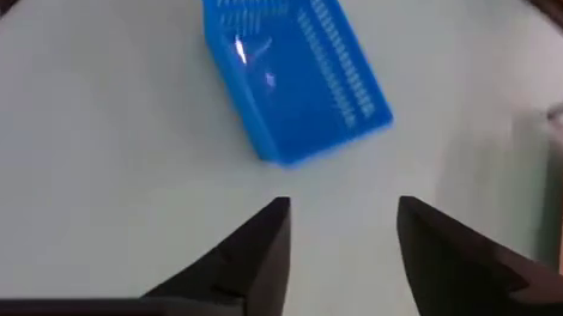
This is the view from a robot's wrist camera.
the loose blue basket at pixel (294, 59) further from lens than point (37, 170)
Yep
Can you tell me whether point (514, 280) or point (216, 17) is closer to the camera? Use a full sentence.
Comparing how far point (514, 280) and point (216, 17) are from the camera, the nearer is point (514, 280).
point (419, 36) vs point (548, 68), which is further away
Use a full sentence.
Of point (419, 36) and point (548, 68), the one sitting further away is point (548, 68).
Can you tell how far point (427, 176) is from the camera? A rough figure will do. Use a full sentence.
The z-distance from the camera to point (427, 176) is 37cm.
Q: distance between point (37, 170) and the loose blue basket at pixel (294, 59)? A rough figure will do. Use a full sentence.
The vector from point (37, 170) to the loose blue basket at pixel (294, 59) has a length of 21cm.
